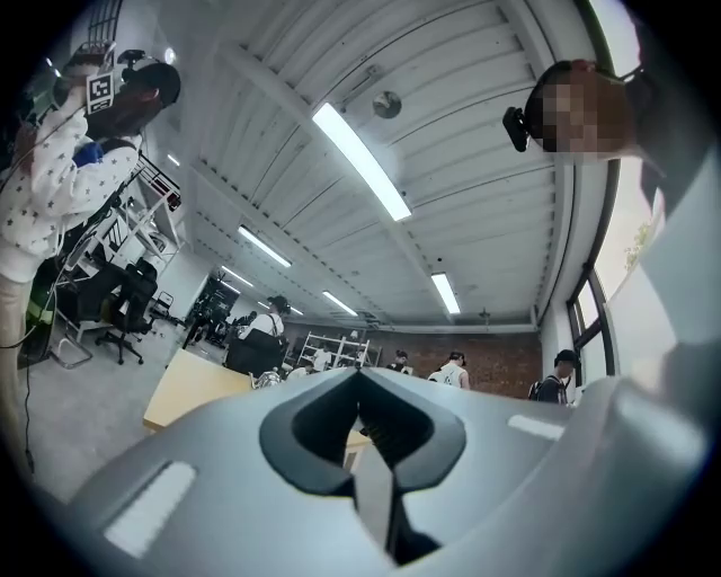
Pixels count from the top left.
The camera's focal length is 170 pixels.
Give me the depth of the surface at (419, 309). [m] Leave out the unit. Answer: 3.340
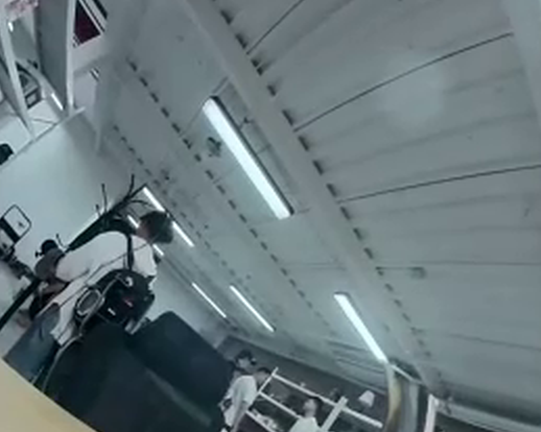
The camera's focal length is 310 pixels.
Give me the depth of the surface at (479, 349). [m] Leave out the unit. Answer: 2.125
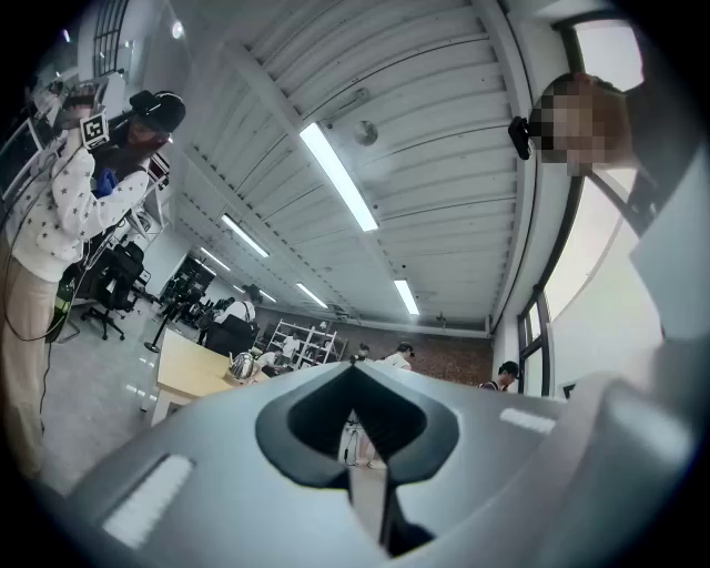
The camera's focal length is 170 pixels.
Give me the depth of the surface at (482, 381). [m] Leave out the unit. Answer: 2.379
